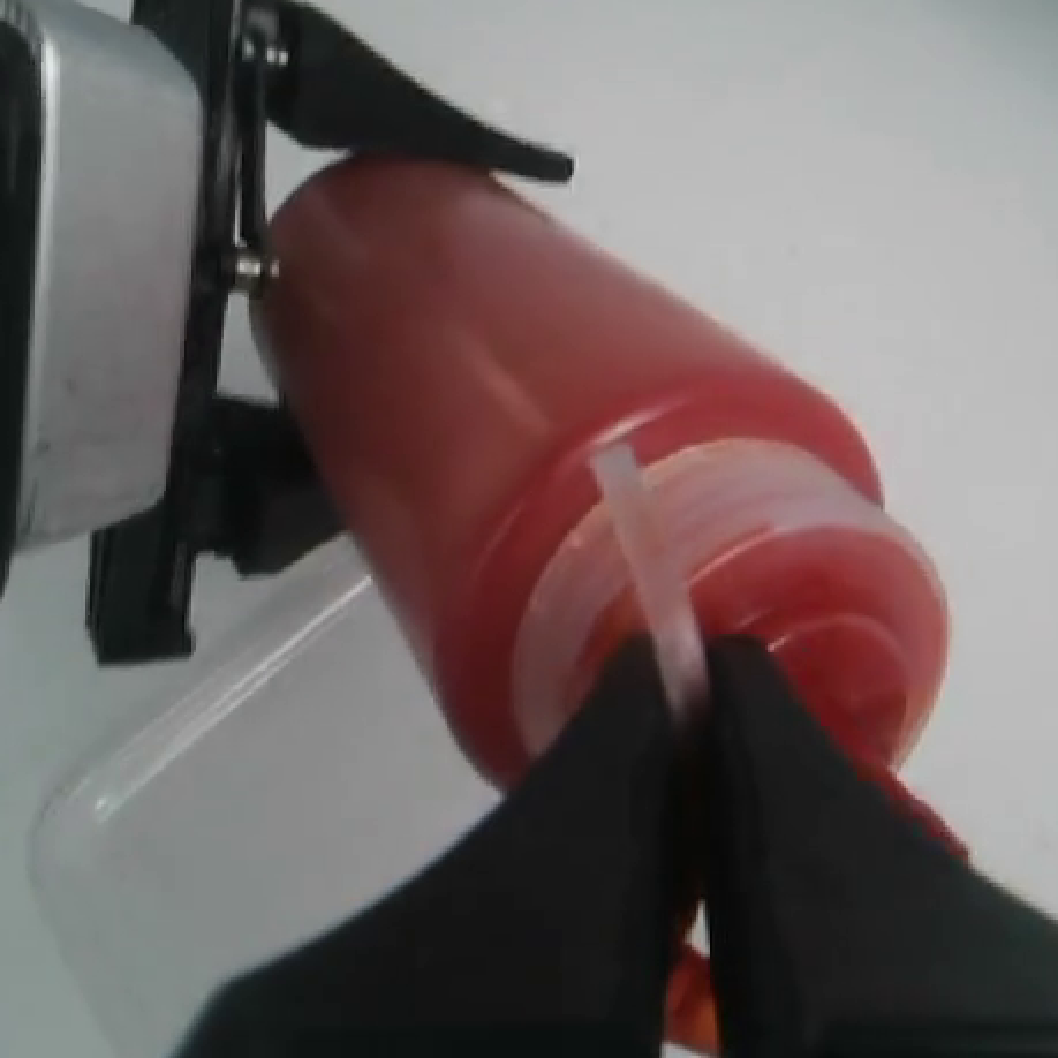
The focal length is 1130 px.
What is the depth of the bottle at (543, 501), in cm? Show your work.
Actual span ≈ 6.2 cm
Opposite edges: (381, 585), (789, 375)
Span in the image = √((789 − 381)² + (585 − 375)²) = 459 px
Depth = focal length × actual span ÷ span in the image = 1130 × 6.2 ÷ 459 = 15.3 cm
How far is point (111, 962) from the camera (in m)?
0.352
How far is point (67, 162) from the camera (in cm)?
16.3
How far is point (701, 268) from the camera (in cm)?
47.2
